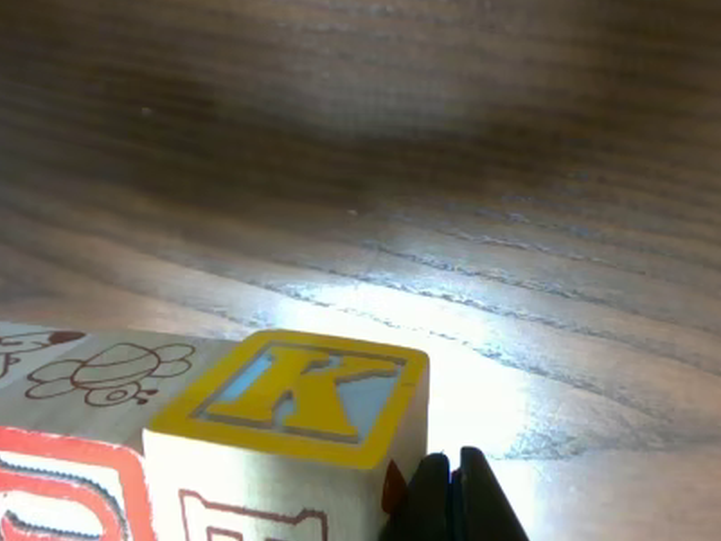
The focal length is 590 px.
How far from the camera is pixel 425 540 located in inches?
2.53

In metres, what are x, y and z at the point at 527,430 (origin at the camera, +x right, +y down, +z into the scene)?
(0.046, 0.044, 0.155)

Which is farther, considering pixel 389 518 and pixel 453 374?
pixel 453 374

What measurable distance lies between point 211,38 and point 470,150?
0.070 metres

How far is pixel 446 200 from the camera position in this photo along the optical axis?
0.475ft

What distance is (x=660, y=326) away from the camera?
137 millimetres

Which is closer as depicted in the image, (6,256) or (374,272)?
(374,272)

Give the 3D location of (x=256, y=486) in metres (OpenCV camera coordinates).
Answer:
(-0.013, 0.028, 0.077)

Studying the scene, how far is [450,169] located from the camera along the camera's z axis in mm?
143

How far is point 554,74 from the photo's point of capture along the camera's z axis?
0.427ft

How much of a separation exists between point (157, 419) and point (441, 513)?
41mm

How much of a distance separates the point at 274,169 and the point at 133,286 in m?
0.057

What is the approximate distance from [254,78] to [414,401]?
98 millimetres

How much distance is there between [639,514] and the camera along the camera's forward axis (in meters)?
0.152

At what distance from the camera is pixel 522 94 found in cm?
13.3

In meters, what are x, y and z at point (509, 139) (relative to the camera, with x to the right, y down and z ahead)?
(0.036, -0.031, 0.137)

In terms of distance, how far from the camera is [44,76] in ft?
0.548

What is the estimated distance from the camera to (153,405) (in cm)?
9.3

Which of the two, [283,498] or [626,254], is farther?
[626,254]

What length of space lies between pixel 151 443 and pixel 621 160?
112mm

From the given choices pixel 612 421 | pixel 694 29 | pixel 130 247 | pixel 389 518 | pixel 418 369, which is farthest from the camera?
pixel 130 247

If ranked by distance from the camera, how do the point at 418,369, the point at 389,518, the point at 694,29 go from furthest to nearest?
the point at 694,29 → the point at 418,369 → the point at 389,518

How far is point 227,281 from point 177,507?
91 mm
